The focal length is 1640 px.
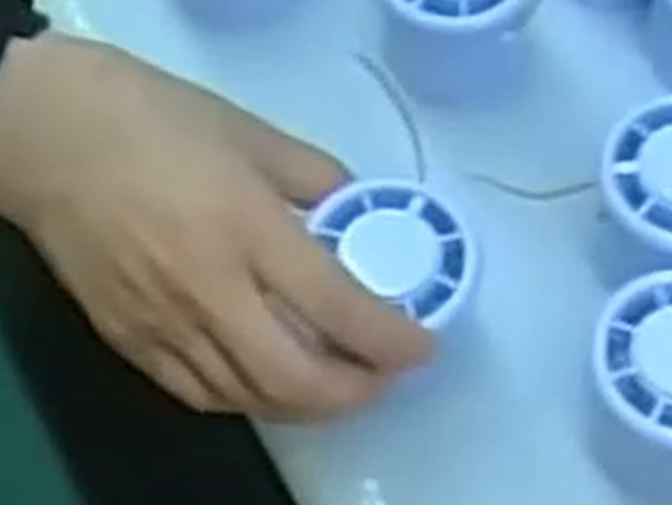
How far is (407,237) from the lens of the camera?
1.670 ft

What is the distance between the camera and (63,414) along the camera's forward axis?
1349mm

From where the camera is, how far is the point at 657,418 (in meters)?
0.480

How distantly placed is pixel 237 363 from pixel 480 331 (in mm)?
101

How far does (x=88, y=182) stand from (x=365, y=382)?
10.1 centimetres

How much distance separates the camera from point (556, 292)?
54.8cm

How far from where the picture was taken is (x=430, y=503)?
0.541 meters

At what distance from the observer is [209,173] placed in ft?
1.552

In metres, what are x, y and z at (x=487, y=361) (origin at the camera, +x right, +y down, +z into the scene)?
(0.050, 0.036, 0.546)

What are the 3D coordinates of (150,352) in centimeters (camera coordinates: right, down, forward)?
(-5.6, 3.0, 50.4)

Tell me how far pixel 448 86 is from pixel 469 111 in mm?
16

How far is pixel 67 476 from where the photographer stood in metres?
1.343

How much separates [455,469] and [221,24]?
19.1 cm

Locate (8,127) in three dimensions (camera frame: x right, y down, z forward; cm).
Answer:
(-9.6, -3.7, 48.4)

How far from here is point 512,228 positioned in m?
0.555

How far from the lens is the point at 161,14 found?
61.6cm

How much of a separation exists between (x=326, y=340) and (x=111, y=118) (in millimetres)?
90
